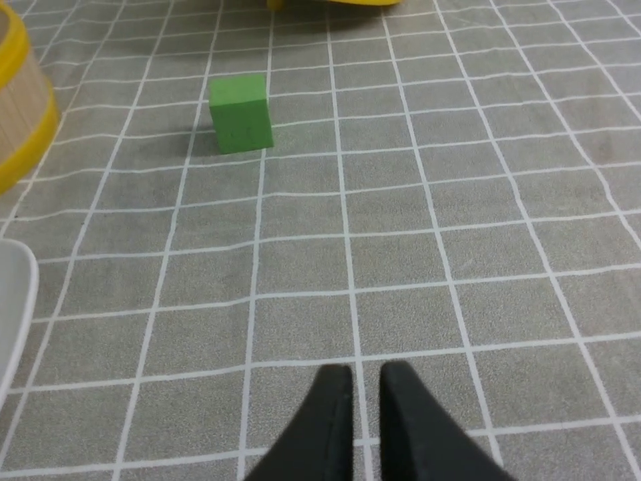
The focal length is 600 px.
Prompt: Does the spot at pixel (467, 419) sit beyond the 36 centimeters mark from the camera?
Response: No

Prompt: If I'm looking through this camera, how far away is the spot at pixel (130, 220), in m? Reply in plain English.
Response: In this image, the depth of the spot at pixel (130, 220) is roughly 0.358 meters.

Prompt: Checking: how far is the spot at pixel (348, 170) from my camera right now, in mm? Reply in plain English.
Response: In this image, the depth of the spot at pixel (348, 170) is roughly 378 millimeters.

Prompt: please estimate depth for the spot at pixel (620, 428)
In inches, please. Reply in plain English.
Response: The camera sees the spot at pixel (620, 428) at a depth of 9.2 inches.

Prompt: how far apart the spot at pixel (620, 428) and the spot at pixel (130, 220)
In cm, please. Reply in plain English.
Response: The distance from the spot at pixel (620, 428) to the spot at pixel (130, 220) is 27.4 centimeters.

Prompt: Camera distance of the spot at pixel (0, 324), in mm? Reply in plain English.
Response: The spot at pixel (0, 324) has a depth from the camera of 287 millimeters.

